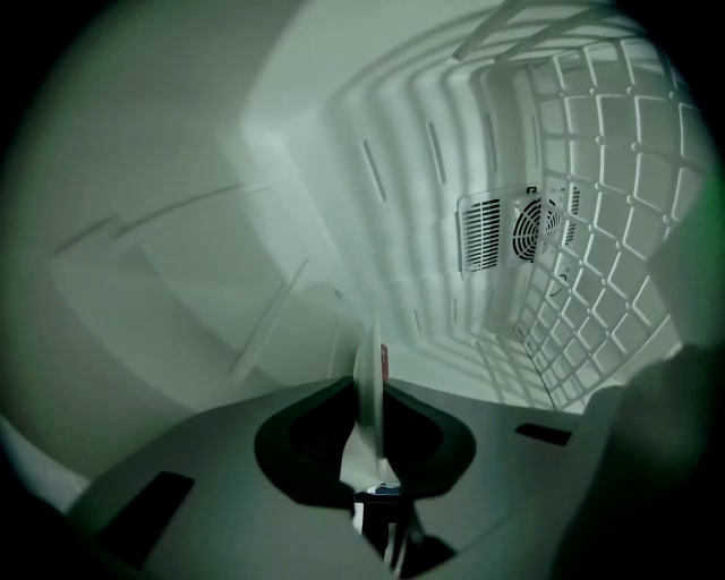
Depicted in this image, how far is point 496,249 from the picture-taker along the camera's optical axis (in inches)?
7.12

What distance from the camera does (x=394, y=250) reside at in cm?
19.0

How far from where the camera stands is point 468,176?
0.13 m

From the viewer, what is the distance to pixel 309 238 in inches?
6.49

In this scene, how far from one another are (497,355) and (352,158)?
1.086 ft

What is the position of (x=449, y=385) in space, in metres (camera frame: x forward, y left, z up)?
(0.229, -0.135, -0.145)

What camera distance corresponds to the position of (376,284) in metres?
0.22

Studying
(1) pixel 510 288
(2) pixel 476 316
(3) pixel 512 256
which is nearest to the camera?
(3) pixel 512 256

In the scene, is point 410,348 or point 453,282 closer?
point 453,282

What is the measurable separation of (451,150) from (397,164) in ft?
0.18

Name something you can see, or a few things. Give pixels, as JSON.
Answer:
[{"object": "round fan grille", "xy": [534, 229]}, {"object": "red food", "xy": [384, 360]}, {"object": "white wire shelf", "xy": [590, 227]}]

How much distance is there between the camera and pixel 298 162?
127 mm

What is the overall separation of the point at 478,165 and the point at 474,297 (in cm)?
17.7

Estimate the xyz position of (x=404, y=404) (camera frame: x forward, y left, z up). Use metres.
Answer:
(0.069, -0.020, -0.052)

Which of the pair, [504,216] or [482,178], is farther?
[504,216]

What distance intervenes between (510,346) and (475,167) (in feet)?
0.88

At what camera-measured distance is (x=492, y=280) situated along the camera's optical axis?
210 millimetres

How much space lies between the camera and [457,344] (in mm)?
271
